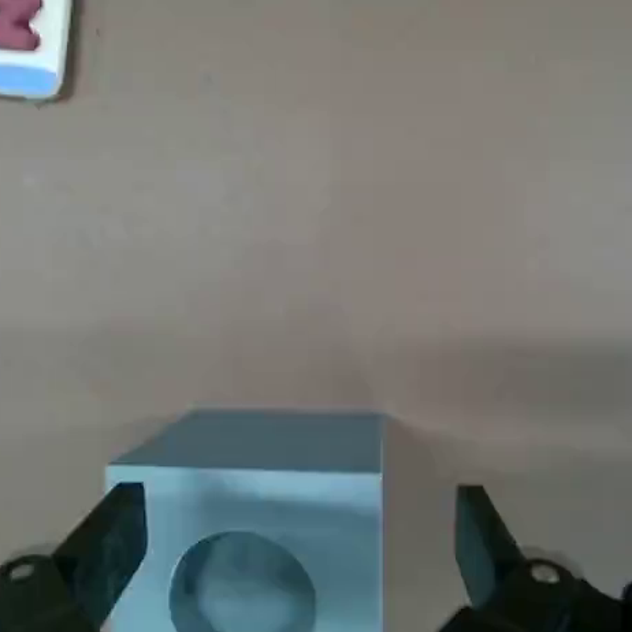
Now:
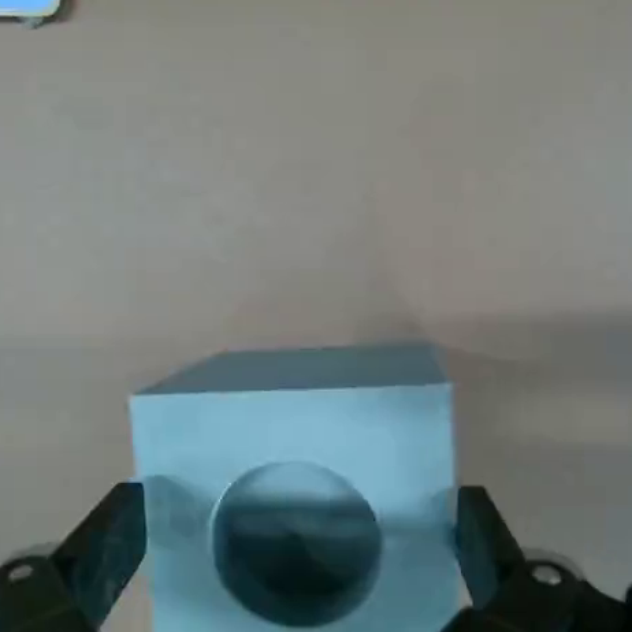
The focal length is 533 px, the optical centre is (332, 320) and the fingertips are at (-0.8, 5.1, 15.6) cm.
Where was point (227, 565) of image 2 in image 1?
[184, 617]
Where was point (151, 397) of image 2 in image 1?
[126, 467]
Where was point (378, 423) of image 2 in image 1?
[321, 508]
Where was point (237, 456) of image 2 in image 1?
[200, 522]
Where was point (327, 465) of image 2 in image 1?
[277, 540]
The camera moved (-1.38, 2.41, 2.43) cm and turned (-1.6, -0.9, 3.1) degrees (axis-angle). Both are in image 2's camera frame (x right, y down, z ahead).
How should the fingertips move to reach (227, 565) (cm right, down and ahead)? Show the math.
Match in image 1: (184, 617)
Lens distortion: small, but the parallax is too slight for a reliable depth
Estimated depth ≈ 15.3 cm
Right of the camera = (x − centre x) × depth / focal length = (227 − 332) × 15.3 / 533 = -3.0 cm
Down from the camera = (y − centre y) × depth / focal length = (565 − 320) × 15.3 / 533 = 7.0 cm
Offset = (right, down, depth) − fingertips = (-3.0, 7.0, 15.3) − (-0.8, 5.1, 15.6) = (-2.2, 1.9, -0.3) cm
Between the fingers? no
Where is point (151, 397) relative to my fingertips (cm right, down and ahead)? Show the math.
Match in image 1: (126, 467)
Lens distortion: small
Corrected for the turn = (126, 467) rotated by (1.6, 0.9, -3.1) degrees = (145, 461)
Shift in y = 461 − 397 = 64 px
Pixels from centre = 461 − 320 = 141 px
Depth = (focal length × move down − pixels from centre × move ahead) / shift = (533 × 2.41 − 141 × 2.43) / 64 = (1284.53 − 342.63) / 64 = 941.9 / 64 = 14.7 cm
Right of the camera = (x − centre x) × depth / focal length = (151 − 332) × 14.7 / 533 = -5.0 cm
Down from the camera = (y − centre y) × depth / focal length = (397 − 320) × 14.7 / 533 = 2.1 cm
Offset = (right, down, depth) − fingertips = (-5.0, 2.1, 14.7) − (-0.8, 5.1, 15.6) = (-4.2, -3.0, -0.9) cm
Between the fingers? no
